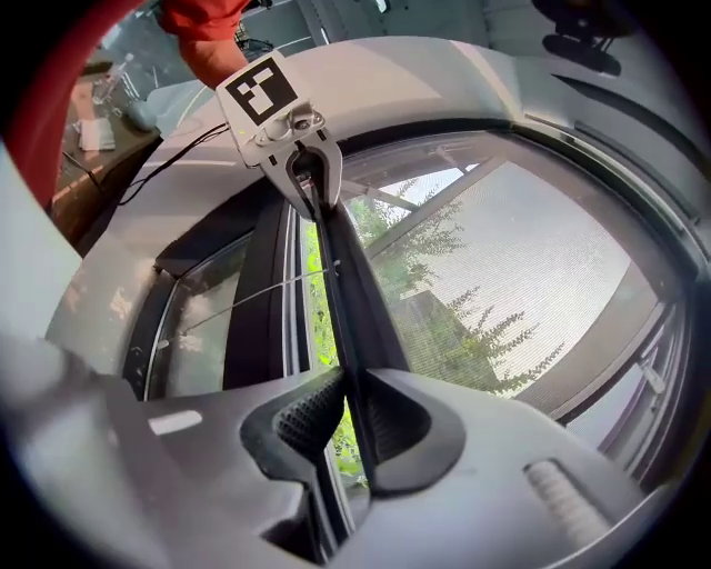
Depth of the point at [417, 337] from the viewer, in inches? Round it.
17
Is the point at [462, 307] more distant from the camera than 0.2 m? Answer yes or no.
yes
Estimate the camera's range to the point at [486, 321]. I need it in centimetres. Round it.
34
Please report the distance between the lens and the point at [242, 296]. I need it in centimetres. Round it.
19
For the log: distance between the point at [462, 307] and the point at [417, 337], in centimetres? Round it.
14
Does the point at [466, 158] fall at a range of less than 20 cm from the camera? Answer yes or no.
no
